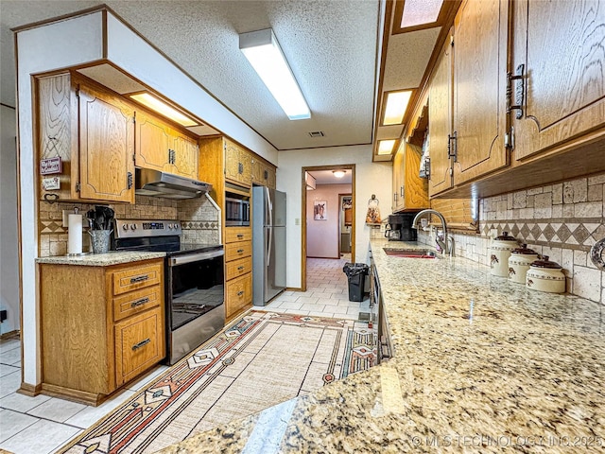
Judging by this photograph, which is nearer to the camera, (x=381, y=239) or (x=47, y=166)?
(x=47, y=166)

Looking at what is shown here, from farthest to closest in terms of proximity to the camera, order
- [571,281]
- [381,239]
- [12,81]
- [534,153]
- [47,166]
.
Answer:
[381,239], [12,81], [47,166], [571,281], [534,153]

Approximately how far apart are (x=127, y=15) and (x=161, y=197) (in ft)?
5.05

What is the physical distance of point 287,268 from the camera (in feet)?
14.5

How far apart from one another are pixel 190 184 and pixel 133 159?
0.49 metres

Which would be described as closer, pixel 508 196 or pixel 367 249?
pixel 508 196

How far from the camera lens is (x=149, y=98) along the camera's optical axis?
2088 mm

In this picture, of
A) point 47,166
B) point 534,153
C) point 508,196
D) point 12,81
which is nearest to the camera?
point 534,153

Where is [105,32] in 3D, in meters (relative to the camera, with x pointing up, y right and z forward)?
(1.14, -1.16, 1.56)

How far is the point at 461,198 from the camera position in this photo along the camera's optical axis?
6.31ft

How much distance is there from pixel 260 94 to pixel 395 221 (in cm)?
240

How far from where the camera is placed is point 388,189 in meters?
4.18

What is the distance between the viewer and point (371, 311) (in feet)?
9.49

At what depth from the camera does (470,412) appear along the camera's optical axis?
15.0 inches

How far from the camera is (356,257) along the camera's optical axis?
4.30m

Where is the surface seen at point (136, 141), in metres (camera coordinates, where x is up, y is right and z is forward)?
(0.69, -1.35, 2.15)

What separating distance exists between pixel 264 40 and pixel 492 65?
1418 millimetres

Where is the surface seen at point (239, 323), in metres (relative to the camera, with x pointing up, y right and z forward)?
(-1.08, -0.70, 2.96)

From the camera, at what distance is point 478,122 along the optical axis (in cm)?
98

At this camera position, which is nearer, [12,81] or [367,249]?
[12,81]

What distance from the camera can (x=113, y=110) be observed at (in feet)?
6.45

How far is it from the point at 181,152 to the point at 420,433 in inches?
114

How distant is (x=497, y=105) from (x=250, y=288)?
3.27 meters
